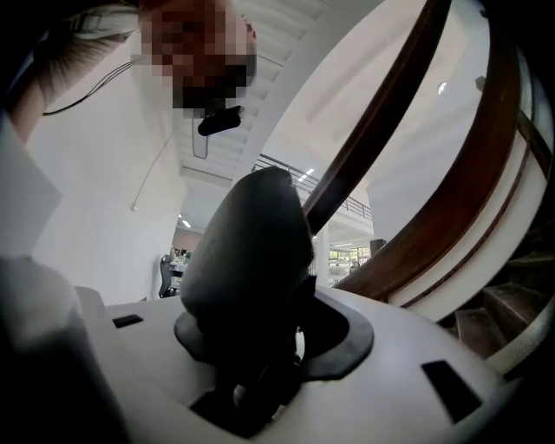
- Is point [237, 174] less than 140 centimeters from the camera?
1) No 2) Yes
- 1)
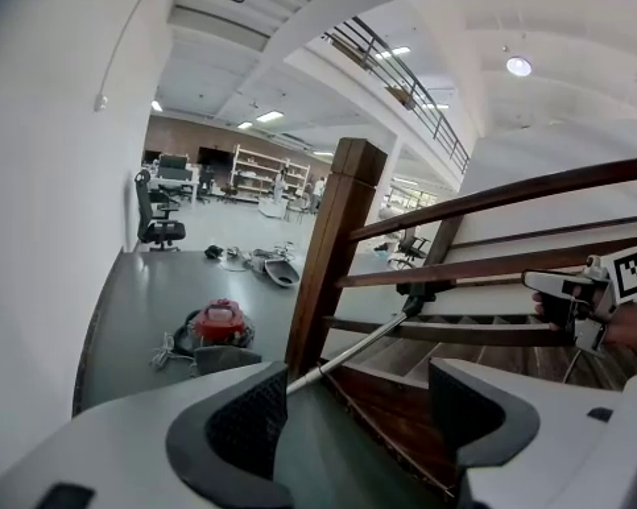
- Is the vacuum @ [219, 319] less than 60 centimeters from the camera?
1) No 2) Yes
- 1)
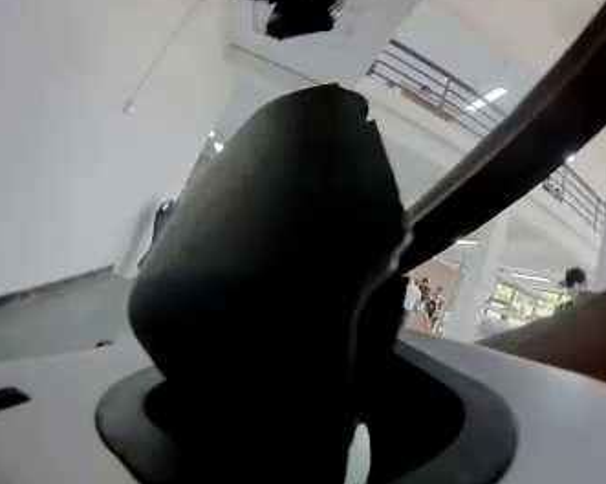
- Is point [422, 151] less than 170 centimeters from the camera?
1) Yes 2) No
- 2)
